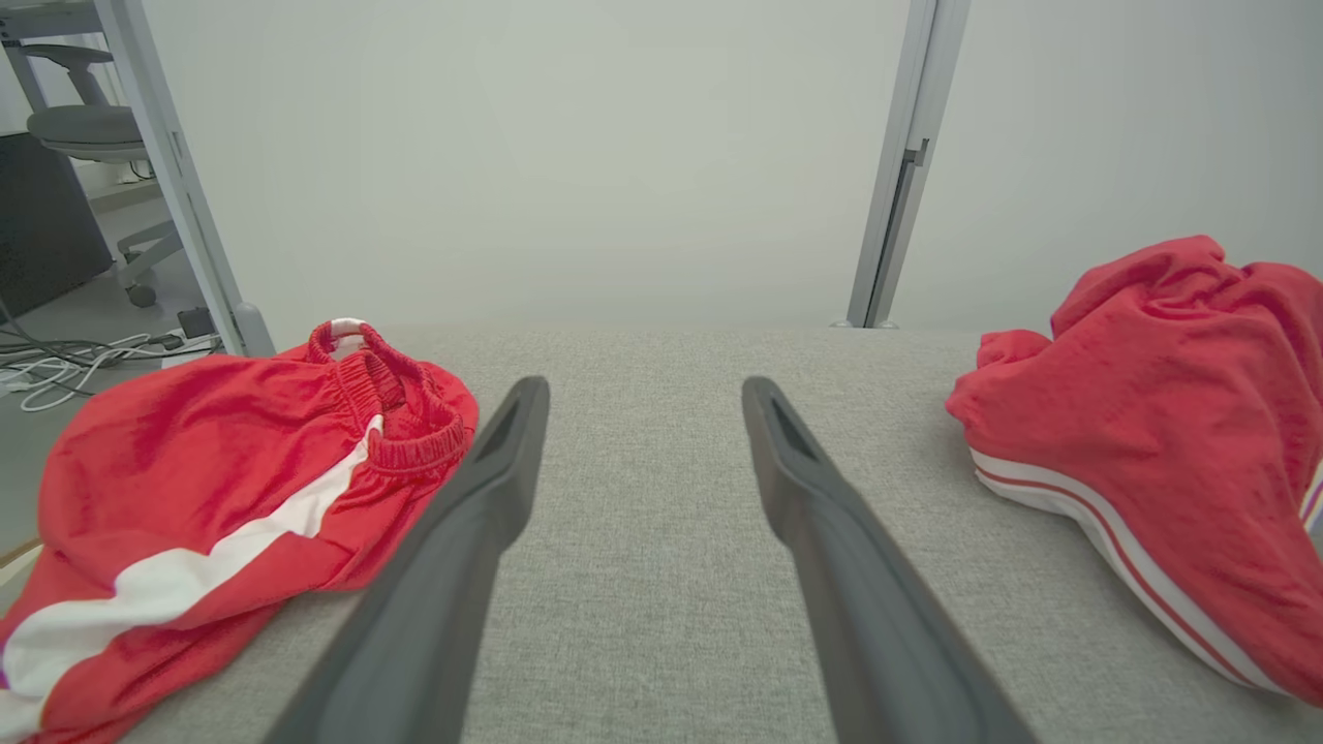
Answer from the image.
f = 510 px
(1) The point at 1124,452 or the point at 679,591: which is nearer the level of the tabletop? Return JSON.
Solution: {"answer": "point at 679,591"}
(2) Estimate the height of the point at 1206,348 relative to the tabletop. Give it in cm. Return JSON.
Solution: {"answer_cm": 10.6}
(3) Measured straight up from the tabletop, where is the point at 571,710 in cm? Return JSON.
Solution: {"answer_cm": 0.0}
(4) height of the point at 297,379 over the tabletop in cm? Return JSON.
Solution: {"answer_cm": 4.2}
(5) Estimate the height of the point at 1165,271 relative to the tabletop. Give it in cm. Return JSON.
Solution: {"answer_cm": 12.5}
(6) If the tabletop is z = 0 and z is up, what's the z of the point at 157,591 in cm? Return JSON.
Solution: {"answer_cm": 3.7}
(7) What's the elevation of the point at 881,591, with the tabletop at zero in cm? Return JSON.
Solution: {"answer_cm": 15.2}
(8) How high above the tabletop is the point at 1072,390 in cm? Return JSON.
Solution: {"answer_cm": 7.6}
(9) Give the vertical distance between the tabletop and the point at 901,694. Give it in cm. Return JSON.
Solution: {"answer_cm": 15.2}
